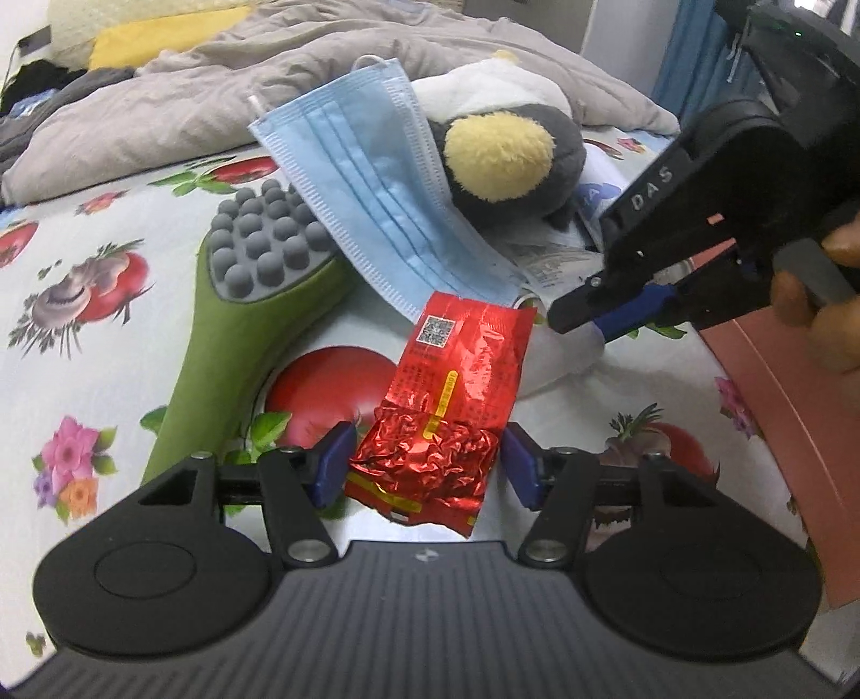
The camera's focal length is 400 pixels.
Would a block dropped immediately to the image-left of the yellow pompom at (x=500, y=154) crowd the space between the yellow pompom and the blue face mask?
Answer:
yes
Towing the blue face mask and the crinkled red foil packet at (x=422, y=464) away from the lens together, is the crinkled red foil packet at (x=422, y=464) the trailing one?
Answer:
yes
Would a coin placed midway between the yellow pompom and the blue face mask be on the left of the blue face mask in the photo?
Answer:
no
Would the blue face mask need a longer hook than the crinkled red foil packet at (x=422, y=464) to pull it in to the camera?
Answer:
yes
